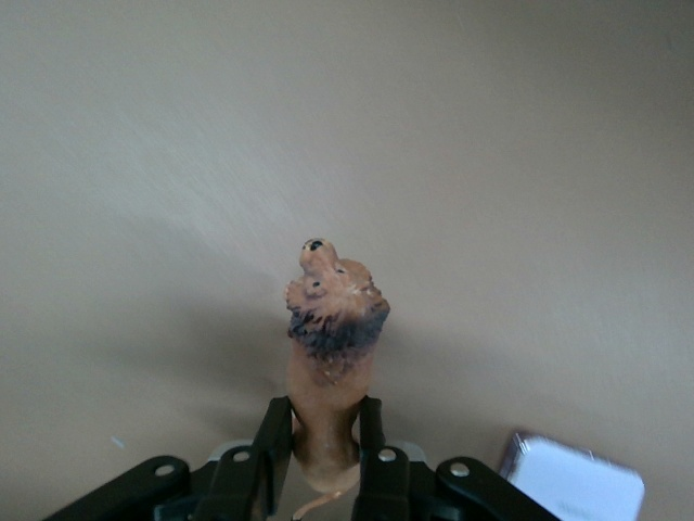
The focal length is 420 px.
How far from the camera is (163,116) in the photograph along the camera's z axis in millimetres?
193

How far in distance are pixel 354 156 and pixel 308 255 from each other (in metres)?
0.10

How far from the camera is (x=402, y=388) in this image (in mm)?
214

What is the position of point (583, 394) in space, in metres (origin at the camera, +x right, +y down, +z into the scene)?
(0.130, 0.072, 0.232)

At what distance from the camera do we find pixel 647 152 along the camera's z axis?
23.9 centimetres

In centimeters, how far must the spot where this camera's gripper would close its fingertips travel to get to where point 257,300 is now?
6.8

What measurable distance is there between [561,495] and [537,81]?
8.61 inches

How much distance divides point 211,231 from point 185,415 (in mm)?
87

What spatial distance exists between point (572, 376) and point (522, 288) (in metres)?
0.06

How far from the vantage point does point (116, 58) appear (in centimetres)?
18.9

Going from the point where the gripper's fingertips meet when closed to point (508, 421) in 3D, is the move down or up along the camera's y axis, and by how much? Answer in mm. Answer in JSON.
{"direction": "down", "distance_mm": 22}

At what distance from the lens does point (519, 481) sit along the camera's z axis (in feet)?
0.70

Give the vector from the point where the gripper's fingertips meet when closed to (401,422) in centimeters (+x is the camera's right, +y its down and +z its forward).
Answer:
(3.7, 1.8, 5.0)

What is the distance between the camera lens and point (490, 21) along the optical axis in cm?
22.2

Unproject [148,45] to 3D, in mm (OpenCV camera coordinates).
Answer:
(-93, -101, 192)

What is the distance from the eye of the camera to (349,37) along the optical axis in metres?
0.21

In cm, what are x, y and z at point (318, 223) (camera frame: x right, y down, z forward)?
(-1.6, -2.1, 20.7)

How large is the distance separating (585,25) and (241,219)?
8.52 inches

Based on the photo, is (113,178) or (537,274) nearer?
(113,178)

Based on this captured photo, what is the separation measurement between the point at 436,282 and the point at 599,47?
0.16 meters

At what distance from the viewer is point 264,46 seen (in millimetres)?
201

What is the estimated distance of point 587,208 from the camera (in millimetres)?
233

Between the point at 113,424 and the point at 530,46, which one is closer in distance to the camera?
the point at 113,424

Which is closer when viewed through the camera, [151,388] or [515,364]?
[151,388]

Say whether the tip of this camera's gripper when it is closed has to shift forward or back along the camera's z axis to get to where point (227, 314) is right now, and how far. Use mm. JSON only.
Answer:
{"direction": "forward", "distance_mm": 35}
